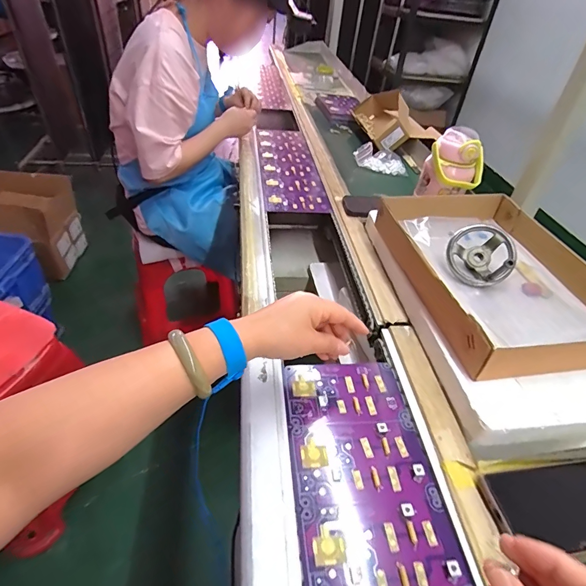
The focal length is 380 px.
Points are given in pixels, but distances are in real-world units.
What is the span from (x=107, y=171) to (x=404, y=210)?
235.3 centimetres

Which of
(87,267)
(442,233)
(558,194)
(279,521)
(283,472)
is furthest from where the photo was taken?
(87,267)

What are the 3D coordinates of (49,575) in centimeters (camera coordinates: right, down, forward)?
(-59.3, 68.8, 91.9)

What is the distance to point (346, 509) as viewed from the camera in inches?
14.04

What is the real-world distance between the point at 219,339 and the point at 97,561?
3.118ft

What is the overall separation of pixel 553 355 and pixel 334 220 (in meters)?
0.46

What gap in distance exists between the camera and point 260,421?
406 mm

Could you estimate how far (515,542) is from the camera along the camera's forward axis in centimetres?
23.2

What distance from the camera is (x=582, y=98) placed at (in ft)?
2.02

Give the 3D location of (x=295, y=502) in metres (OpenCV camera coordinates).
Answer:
(0.003, 0.198, 0.358)

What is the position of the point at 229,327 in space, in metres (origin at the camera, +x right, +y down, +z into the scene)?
(-0.062, 0.034, 0.368)

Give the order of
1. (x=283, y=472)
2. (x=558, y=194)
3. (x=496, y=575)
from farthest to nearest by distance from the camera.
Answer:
(x=558, y=194) > (x=283, y=472) > (x=496, y=575)

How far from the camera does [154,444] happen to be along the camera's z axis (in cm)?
108.9

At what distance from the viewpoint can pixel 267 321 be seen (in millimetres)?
373

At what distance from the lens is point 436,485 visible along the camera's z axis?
0.38 meters

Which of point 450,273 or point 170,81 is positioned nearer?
point 450,273

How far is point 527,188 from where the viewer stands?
72.2cm

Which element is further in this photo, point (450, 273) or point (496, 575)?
point (450, 273)

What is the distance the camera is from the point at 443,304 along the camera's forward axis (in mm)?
478

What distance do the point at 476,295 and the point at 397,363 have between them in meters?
0.18

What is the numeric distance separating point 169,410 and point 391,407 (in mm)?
255

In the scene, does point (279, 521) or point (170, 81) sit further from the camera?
point (170, 81)

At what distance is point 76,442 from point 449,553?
1.066 feet
